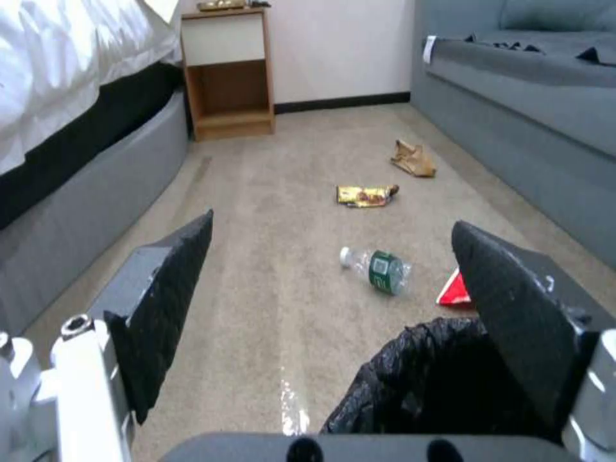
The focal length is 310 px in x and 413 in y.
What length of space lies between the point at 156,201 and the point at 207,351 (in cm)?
64.9

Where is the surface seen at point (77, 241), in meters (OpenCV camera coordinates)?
(-0.580, 0.022, 0.779)

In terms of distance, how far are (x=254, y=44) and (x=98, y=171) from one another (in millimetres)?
859

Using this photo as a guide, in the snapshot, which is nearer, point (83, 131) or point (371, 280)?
point (371, 280)

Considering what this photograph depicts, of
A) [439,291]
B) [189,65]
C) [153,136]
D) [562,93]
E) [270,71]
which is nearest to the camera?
[439,291]

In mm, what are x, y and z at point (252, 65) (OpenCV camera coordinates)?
(-312, -678, 1726)

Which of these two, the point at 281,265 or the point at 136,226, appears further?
the point at 136,226

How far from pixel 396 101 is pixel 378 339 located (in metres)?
1.566

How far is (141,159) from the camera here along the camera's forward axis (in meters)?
1.024

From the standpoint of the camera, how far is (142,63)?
1101 mm

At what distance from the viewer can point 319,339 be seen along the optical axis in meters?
0.612

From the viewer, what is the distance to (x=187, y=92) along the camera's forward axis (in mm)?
1533

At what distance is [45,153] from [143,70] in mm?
585

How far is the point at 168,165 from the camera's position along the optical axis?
3.905ft

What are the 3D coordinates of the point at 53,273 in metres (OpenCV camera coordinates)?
(-0.590, 0.076, 0.716)

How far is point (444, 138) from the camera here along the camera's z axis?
1.410 meters

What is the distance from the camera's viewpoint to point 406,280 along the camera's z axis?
2.355ft

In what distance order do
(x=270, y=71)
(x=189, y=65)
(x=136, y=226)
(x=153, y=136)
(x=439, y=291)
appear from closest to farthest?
(x=439, y=291)
(x=136, y=226)
(x=153, y=136)
(x=189, y=65)
(x=270, y=71)

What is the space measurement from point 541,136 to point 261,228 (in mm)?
808

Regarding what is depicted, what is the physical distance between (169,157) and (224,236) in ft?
1.535

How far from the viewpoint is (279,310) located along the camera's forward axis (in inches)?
26.51

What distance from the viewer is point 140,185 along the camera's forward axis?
1.016 metres

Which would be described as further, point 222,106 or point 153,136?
point 222,106
